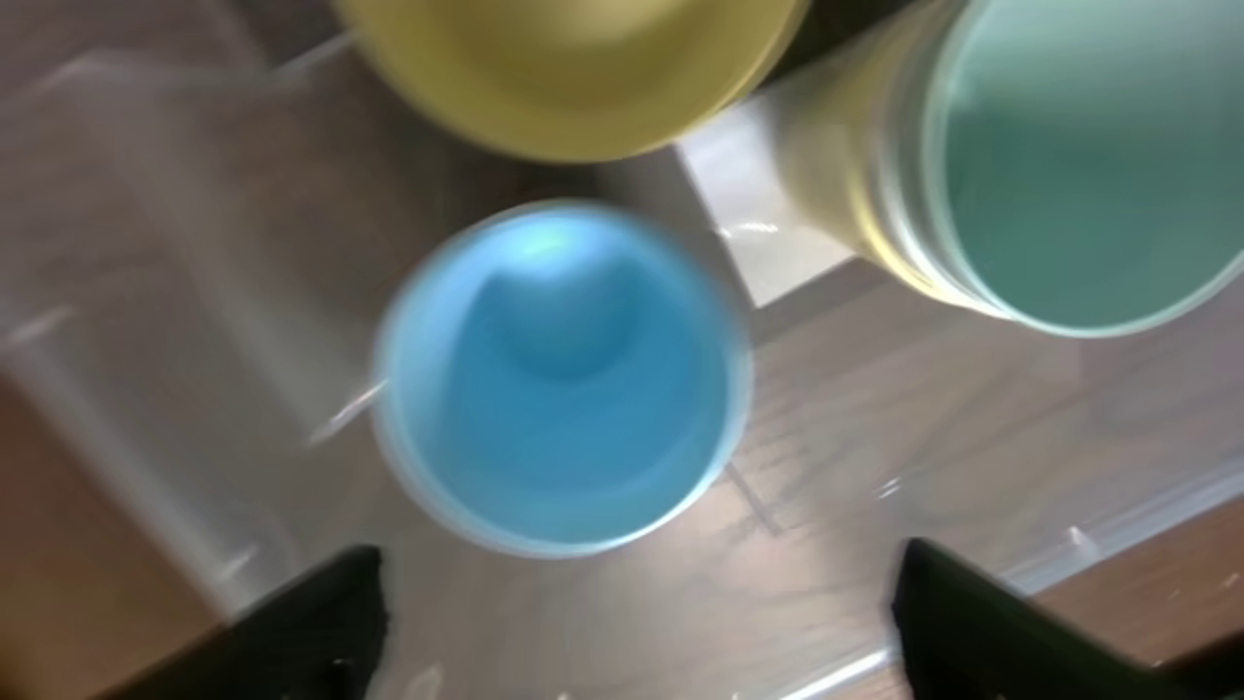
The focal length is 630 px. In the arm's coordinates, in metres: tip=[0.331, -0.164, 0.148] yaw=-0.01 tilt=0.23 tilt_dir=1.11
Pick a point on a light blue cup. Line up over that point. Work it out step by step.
Light blue cup: pixel (564, 356)
Where the gripper would land: (584, 349)
Gap right in the image ≈ -0.007 m
Gap up in the image ≈ -0.003 m
Image right, in the arm's axes = (cos(yaw), sin(yaw)) = (cos(-0.01), sin(-0.01)) = (1.000, -0.010)
Image up, in the arm's axes = (-sin(yaw), cos(yaw)) = (0.010, 1.000)
Move = gap right × image right + gap up × image up = -0.007 × (1.000, -0.010) + (-0.003) × (0.010, 1.000) = (-0.007, -0.003) m
Goal = tip + move = (0.331, -0.164) + (-0.007, -0.003) = (0.324, -0.167) m
Length of the move = √((-0.007)² + (-0.003)²) = 0.008 m
Lined up already (within 0.02 m)? 0.008 < 0.02, so yes
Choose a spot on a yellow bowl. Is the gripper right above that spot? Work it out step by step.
Yellow bowl: pixel (572, 80)
Where the gripper would land: (584, 349)
Gap right in the image ≈ -0.004 m
Gap up in the image ≈ 0.090 m
Image right, in the arm's axes = (cos(yaw), sin(yaw)) = (cos(-0.01), sin(-0.01)) = (1.000, -0.010)
Image up, in the arm's axes = (-sin(yaw), cos(yaw)) = (0.010, 1.000)
Move = gap right × image right + gap up × image up = -0.004 × (1.000, -0.010) + 0.090 × (0.010, 1.000) = (-0.003, 0.090) m
Goal = tip + move = (0.331, -0.164) + (-0.003, 0.090) = (0.328, -0.074) m
Length of the move = √((-0.003)² + 0.090²) = 0.090 m
Lined up (within 0.02 m)? 0.090 ≥ 0.02, so no
